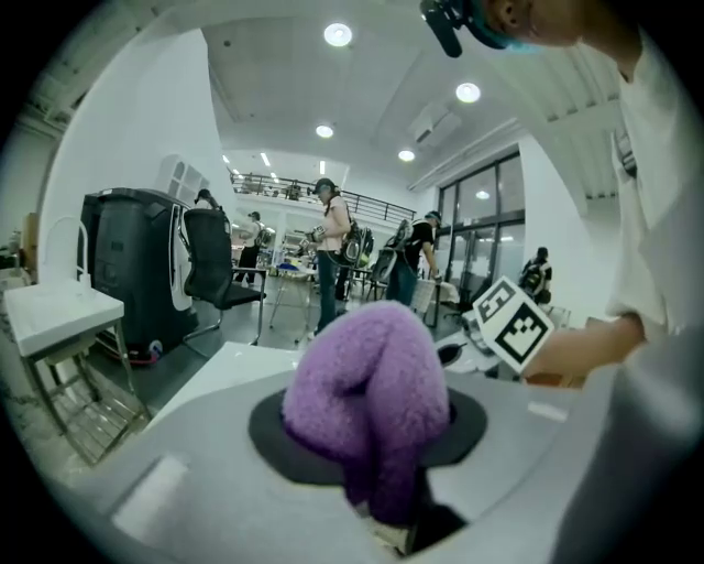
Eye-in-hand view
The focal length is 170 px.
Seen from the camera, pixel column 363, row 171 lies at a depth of 6.0 m.
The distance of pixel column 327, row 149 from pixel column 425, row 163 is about 3.9 m.
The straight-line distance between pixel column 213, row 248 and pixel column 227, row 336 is 0.9 m.
